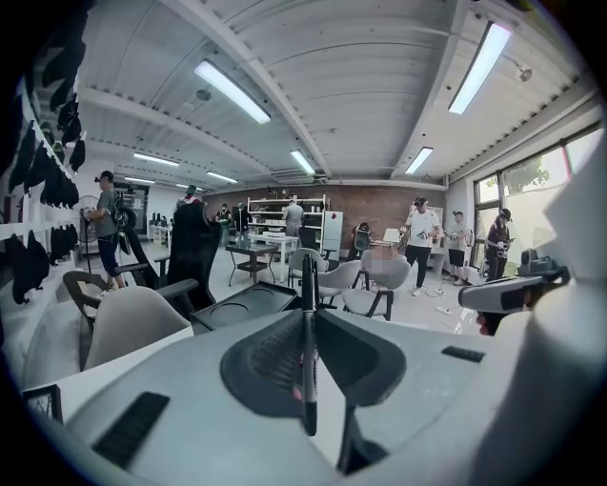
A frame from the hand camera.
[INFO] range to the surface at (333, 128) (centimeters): 214.5
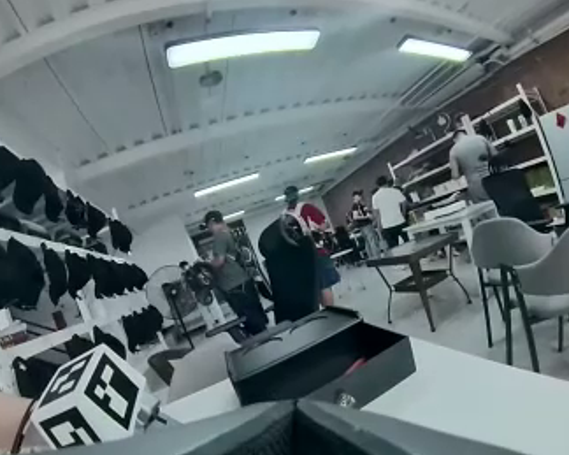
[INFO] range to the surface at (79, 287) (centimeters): 110.4
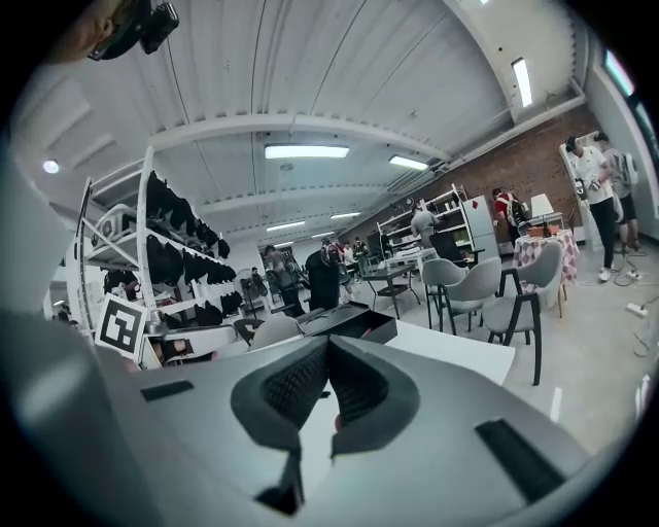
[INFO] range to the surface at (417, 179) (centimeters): 360.8
